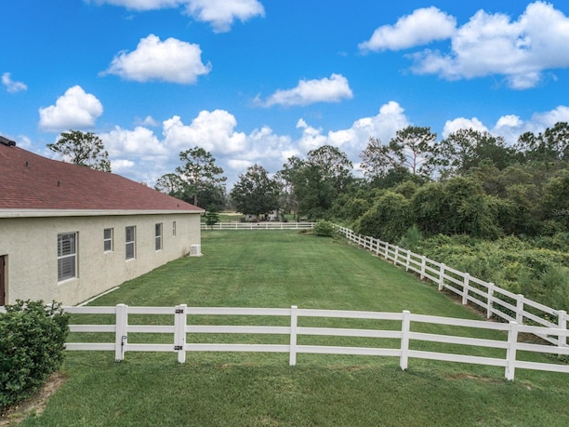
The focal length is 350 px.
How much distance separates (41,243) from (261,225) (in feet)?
124

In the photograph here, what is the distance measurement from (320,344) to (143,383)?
327 cm

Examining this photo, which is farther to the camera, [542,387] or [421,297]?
[421,297]

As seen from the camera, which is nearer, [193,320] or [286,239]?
[193,320]

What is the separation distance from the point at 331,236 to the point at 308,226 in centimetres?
1114

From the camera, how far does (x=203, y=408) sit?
14.1 ft

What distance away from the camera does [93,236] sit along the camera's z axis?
10521mm

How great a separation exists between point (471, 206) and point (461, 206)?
562mm

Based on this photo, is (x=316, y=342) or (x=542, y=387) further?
(x=316, y=342)

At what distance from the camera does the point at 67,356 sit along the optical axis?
5.67 meters

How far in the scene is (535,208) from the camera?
23268 mm

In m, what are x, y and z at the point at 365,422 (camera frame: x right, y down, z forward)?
(0.97, 2.49, 4.17)

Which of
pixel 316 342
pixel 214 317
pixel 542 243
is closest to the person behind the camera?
pixel 316 342

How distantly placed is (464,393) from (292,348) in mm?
2519

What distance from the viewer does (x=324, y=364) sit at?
18.6ft

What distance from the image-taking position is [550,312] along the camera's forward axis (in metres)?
7.00

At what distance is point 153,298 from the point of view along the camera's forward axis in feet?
33.3

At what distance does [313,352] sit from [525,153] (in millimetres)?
62105

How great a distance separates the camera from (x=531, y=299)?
9.21 meters

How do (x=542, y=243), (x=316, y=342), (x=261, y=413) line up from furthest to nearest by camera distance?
1. (x=542, y=243)
2. (x=316, y=342)
3. (x=261, y=413)

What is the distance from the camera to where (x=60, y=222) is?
8.99m

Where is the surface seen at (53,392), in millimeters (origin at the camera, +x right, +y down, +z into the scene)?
(-3000, 2320, 4605)

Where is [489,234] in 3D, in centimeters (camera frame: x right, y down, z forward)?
(1247, 130, 2112)
